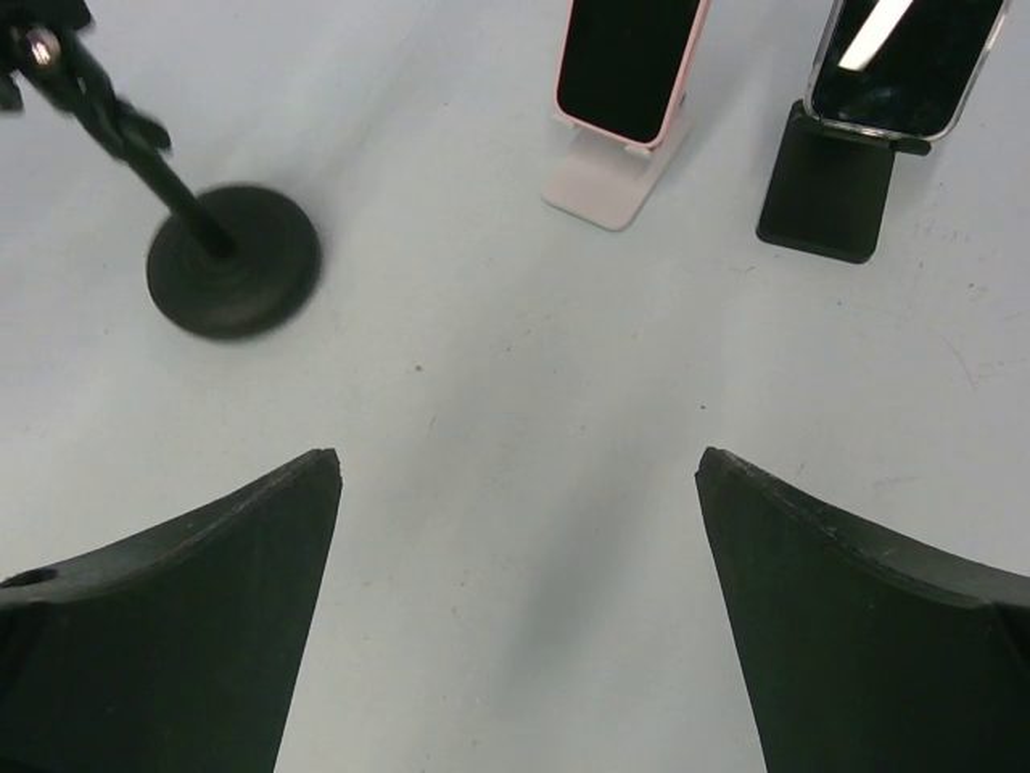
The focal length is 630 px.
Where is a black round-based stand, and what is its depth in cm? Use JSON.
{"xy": [237, 293], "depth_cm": 40.1}
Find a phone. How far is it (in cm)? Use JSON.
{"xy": [628, 55], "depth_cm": 34.4}
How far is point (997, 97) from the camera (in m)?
0.41
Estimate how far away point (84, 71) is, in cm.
26.8
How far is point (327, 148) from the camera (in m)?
0.47
